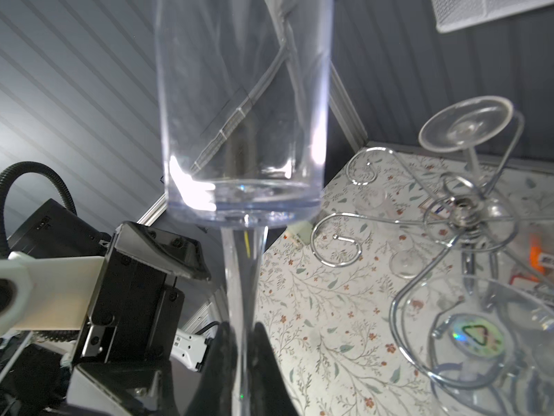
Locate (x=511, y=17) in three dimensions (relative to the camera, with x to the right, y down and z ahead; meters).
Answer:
(0.365, -0.282, 0.425)

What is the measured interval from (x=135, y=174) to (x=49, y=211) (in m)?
0.485

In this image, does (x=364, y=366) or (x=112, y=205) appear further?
(x=112, y=205)

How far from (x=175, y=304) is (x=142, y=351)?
40mm

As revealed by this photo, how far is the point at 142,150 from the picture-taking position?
60.6 centimetres

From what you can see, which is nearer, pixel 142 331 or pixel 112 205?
pixel 142 331

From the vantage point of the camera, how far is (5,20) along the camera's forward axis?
405 mm

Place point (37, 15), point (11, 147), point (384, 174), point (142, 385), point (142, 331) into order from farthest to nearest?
point (384, 174), point (11, 147), point (37, 15), point (142, 331), point (142, 385)

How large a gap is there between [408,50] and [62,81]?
811 millimetres

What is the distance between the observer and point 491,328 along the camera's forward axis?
150 millimetres

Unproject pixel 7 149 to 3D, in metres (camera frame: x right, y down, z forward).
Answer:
(-0.651, -0.133, 0.466)

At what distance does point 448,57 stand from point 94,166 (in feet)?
2.828

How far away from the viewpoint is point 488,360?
144 millimetres

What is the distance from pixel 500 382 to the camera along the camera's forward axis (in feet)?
0.458

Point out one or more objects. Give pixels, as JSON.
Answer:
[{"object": "rack", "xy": [458, 212]}]

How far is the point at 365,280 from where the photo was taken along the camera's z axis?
586 millimetres

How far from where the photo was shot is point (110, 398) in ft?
0.386

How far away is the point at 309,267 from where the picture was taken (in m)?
0.701
